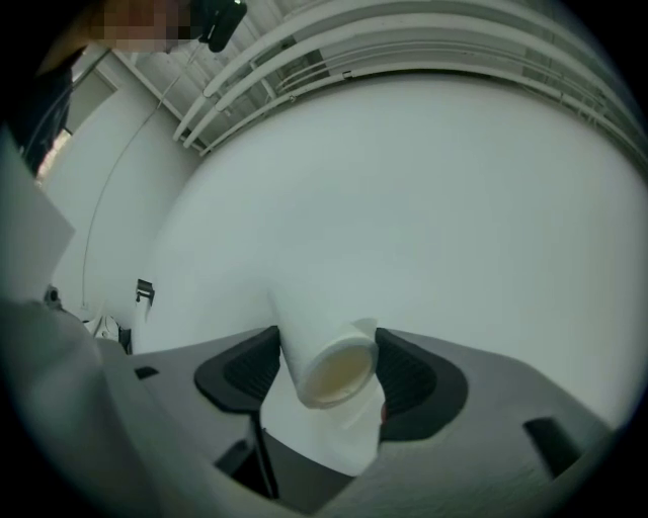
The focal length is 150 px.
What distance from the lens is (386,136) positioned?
0.319 metres

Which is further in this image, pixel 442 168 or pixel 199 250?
pixel 199 250

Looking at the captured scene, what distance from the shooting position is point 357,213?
25.1cm

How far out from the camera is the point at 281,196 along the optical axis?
0.362 meters

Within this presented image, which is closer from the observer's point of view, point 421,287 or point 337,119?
point 421,287

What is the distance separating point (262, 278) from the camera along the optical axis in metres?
0.275

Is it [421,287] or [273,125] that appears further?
[273,125]

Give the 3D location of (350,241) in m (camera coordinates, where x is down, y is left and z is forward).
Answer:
(-0.024, -0.041, 0.235)

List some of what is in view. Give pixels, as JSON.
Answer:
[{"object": "roll", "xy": [309, 338]}, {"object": "loose sheet", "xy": [334, 440]}]

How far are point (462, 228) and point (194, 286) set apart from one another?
63.7 cm

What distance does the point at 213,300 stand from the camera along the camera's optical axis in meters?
0.313

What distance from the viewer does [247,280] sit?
0.289 meters

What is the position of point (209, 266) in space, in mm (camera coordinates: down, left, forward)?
(29, 332, 380)

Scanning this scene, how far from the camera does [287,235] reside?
296 millimetres

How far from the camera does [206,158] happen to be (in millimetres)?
1401

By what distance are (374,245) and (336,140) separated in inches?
14.80

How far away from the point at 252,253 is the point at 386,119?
541mm

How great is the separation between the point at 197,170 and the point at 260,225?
1.806 metres
